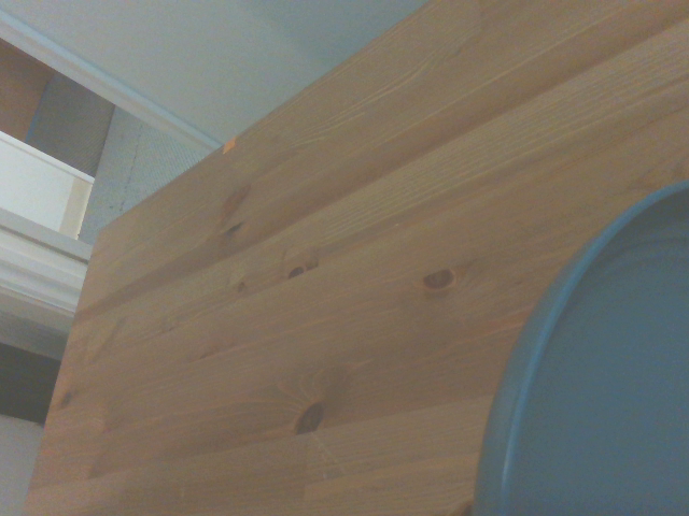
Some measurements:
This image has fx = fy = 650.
1. Along the viewing direction, how far away is the surface at (x=395, y=96)? Answer in a sentence.
Along the camera's viewing axis, the surface at (x=395, y=96) is 55.4 cm out.
2. Along the viewing direction, how far away is the surface at (x=94, y=272)? Answer in a sentence.
Along the camera's viewing axis, the surface at (x=94, y=272) is 89.8 cm out.
3. Along the viewing direction, how far away is the surface at (x=333, y=82)? Answer in a sentence.
Along the camera's viewing axis, the surface at (x=333, y=82) is 63.8 cm out.
4. Along the viewing direction, how far away is the surface at (x=240, y=241)? Answer in a sentence.
Along the camera's viewing axis, the surface at (x=240, y=241) is 64.7 cm out.
5. Along the viewing direction, how far away is the surface at (x=57, y=46)? Answer in a sentence.
Along the camera's viewing axis, the surface at (x=57, y=46) is 105.6 cm out.
6. Along the viewing direction, how far away is the surface at (x=96, y=142)? Answer in a sentence.
Along the camera's viewing axis, the surface at (x=96, y=142) is 374.0 cm out.
7. How far do you reckon the surface at (x=333, y=82) is from the surface at (x=57, y=46)? Answer in a sentence.
The surface at (x=57, y=46) lies at a distance from the surface at (x=333, y=82) of about 63.6 cm.
8. Estimate, in the real 3D scene, the distance from the surface at (x=652, y=52) to the surface at (x=240, y=241). Answer in a sentence.
From the surface at (x=652, y=52) to the surface at (x=240, y=241) it is 39.8 cm.
